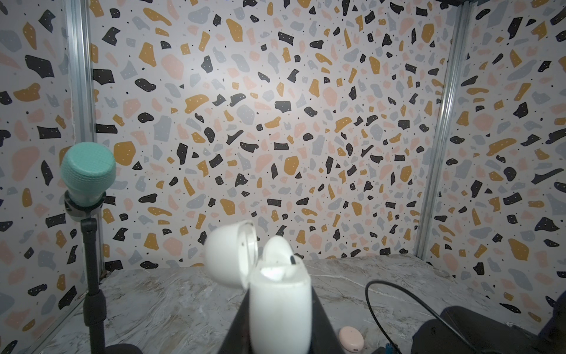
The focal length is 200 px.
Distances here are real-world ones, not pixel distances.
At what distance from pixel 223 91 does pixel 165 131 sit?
0.20 meters

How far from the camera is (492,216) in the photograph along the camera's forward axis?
2.210ft

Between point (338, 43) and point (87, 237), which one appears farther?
point (338, 43)

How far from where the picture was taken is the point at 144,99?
556 millimetres

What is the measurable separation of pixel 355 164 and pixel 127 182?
76.2 centimetres

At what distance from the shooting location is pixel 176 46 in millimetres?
552

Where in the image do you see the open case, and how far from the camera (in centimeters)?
[280,309], 5.7 centimeters

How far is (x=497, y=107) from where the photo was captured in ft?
2.20

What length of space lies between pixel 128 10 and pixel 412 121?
97.8cm

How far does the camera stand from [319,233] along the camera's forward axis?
0.78m

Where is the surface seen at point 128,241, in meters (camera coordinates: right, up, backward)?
(-0.460, -0.155, -0.608)

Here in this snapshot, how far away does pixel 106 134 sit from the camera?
0.55 metres

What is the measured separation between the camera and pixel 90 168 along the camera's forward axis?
0.20m

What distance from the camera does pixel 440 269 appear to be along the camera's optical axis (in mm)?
823

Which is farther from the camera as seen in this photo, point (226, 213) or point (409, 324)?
point (226, 213)

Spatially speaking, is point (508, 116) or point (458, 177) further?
point (458, 177)

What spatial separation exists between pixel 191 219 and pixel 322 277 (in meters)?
0.46

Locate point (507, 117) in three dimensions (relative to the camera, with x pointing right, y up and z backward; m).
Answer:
(0.745, 0.213, -0.647)
